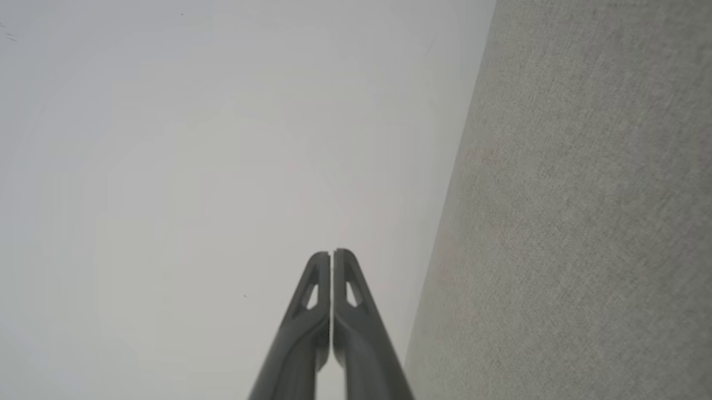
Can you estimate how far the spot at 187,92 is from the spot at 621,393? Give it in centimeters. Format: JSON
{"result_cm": 57.0}
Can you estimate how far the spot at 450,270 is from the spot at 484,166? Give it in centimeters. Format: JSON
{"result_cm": 12.8}
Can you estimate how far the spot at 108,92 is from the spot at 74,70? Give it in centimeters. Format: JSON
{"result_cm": 5.5}
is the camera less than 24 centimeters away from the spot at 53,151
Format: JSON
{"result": false}
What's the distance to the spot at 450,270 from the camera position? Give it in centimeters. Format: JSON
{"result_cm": 39.1}
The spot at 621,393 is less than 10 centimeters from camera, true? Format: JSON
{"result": false}
